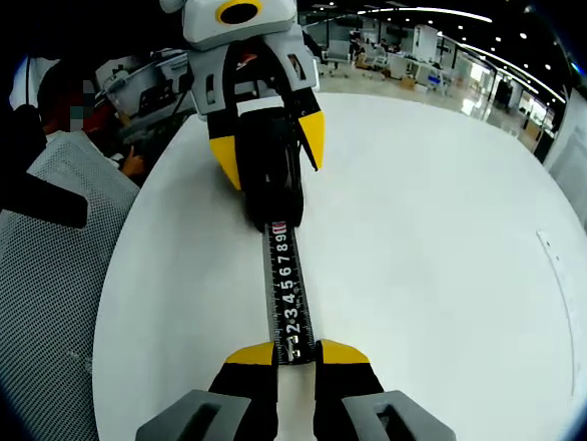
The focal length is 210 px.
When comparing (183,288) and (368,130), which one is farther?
(368,130)

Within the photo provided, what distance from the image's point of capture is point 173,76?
81.1 centimetres

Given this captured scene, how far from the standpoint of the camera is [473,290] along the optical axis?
130 mm

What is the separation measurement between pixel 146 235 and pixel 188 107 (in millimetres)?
908

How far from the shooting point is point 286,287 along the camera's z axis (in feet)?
0.45

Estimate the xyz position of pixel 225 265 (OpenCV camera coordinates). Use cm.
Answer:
(-5.5, 3.5, 16.3)

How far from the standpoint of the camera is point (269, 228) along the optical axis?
0.17 meters

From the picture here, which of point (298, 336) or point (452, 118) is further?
point (452, 118)

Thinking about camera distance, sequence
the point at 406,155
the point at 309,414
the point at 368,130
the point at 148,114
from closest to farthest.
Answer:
the point at 309,414 < the point at 406,155 < the point at 368,130 < the point at 148,114

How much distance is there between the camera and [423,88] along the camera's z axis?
9.269 feet

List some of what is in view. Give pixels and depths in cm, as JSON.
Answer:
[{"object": "blade", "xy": [283, 284], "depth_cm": 13.8}]

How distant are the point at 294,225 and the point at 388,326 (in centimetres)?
10.8

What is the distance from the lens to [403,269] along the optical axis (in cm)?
15.1

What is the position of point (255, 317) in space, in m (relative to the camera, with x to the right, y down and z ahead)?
(-0.026, 0.067, 0.135)

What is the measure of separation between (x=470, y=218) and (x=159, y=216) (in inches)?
13.84

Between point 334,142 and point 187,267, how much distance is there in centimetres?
23.2

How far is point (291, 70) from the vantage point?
136 mm

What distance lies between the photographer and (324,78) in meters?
3.10
